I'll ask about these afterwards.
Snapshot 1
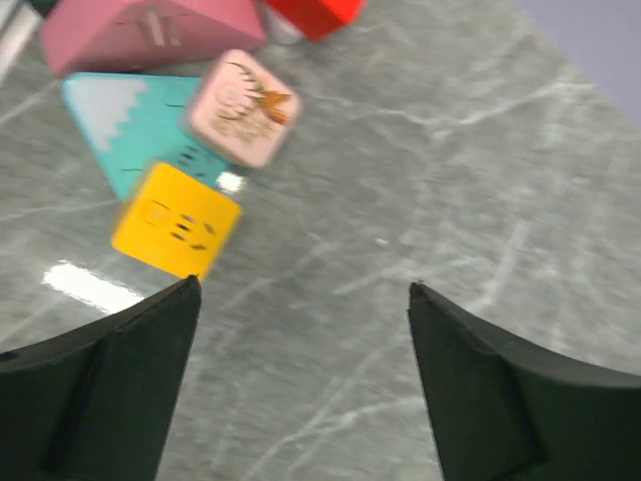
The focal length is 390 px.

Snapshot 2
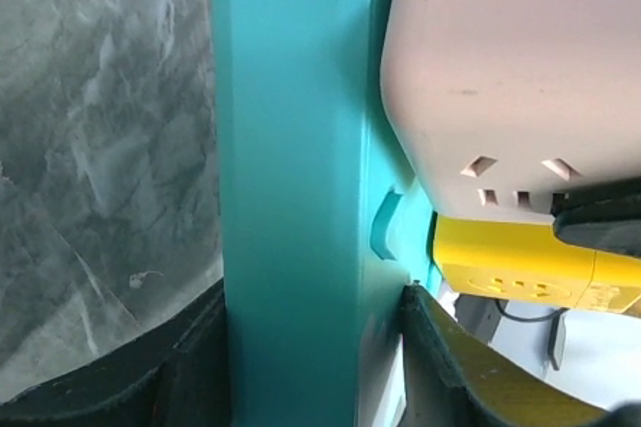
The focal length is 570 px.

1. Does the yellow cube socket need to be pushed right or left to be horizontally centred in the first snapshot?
right
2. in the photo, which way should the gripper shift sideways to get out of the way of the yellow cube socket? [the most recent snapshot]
left
